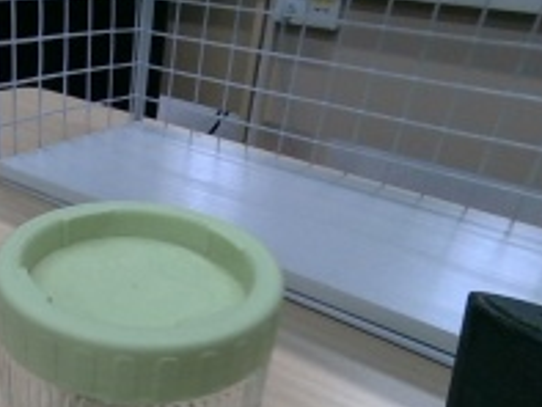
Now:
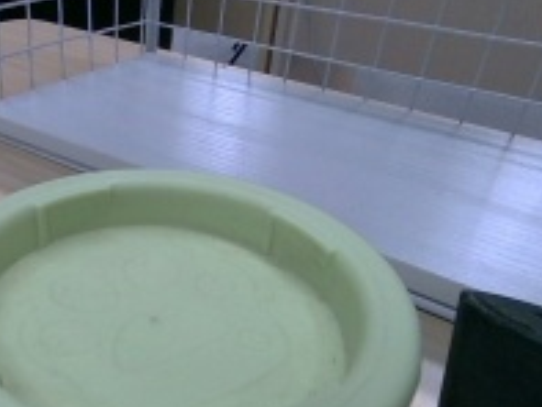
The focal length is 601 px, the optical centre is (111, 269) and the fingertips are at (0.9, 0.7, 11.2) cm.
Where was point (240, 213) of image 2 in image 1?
[190, 229]
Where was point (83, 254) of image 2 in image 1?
[91, 247]
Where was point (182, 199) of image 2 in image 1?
[155, 220]
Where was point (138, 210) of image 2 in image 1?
[127, 226]
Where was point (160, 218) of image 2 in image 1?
[141, 232]
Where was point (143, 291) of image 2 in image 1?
[128, 271]
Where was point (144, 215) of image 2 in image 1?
[131, 230]
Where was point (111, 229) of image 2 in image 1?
[109, 238]
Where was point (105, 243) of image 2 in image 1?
[106, 245]
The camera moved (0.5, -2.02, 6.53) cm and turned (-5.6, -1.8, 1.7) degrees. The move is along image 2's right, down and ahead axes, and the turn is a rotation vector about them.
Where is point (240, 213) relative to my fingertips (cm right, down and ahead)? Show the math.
Match in image 1: (190, 229)
Lens distortion: small
Corrected for the turn = (190, 229) rotated by (5.6, 1.8, -1.7) degrees = (208, 166)
Parallax in y = 166 − 213 = -47 px
Pixels from centre = 166 − 269 = -103 px
Depth = (focal length × move down − pixels from centre × move ahead) / parallax = (601 × (-2.02) − (-103) × 6.53) / (-47) = (-1214.02 − (-672.59)) / (-47) = -541.43 / (-47) = 11.5 cm
Right of the camera = (x − centre x) × depth / focal length = (240 − 111) × 11.5 / 601 = 2.5 cm
Down from the camera = (y − centre y) × depth / focal length = (213 − 269) × 11.5 / 601 = -1.1 cm
From the fingertips = (right, down, depth) − fingertips = (2.5, -1.1, 11.5) − (0.9, 0.7, 11.2) = (1.6, -1.8, 0.3) cm
Between the fingers? maybe
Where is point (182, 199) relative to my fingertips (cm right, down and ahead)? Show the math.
Match in image 1: (155, 220)
Lens distortion: small
Corrected for the turn = (155, 220) rotated by (5.6, 1.8, -1.7) degrees = (172, 158)
Parallax in y = 158 − 199 = -41 px
Pixels from centre = 158 − 269 = -111 px
Depth = (focal length × move down − pixels from centre × move ahead) / parallax = (601 × (-2.02) − (-111) × 6.53) / (-41) = (-1214.02 − (-724.83)) / (-41) = -489.19 / (-41) = 11.9 cm
Right of the camera = (x − centre x) × depth / focal length = (182 − 111) × 11.9 / 601 = 1.4 cm
Down from the camera = (y − centre y) × depth / focal length = (199 − 269) × 11.9 / 601 = -1.4 cm
From the fingertips = (right, down, depth) − fingertips = (1.4, -1.4, 11.9) − (0.9, 0.7, 11.2) = (0.5, -2.1, 0.7) cm
Between the fingers? maybe
